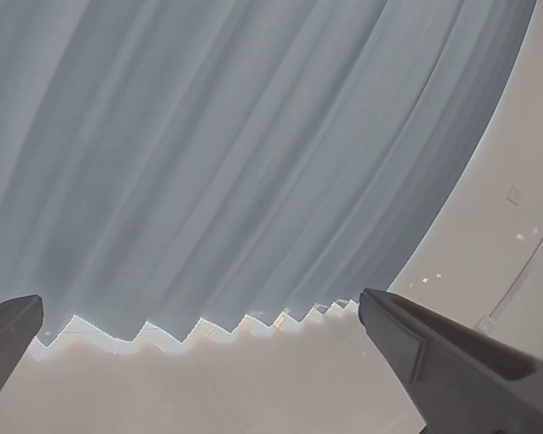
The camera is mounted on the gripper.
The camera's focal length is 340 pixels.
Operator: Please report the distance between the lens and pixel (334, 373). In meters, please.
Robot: 1.32 meters
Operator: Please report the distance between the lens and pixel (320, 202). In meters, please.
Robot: 1.00 meters
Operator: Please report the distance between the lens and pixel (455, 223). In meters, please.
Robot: 1.91 meters
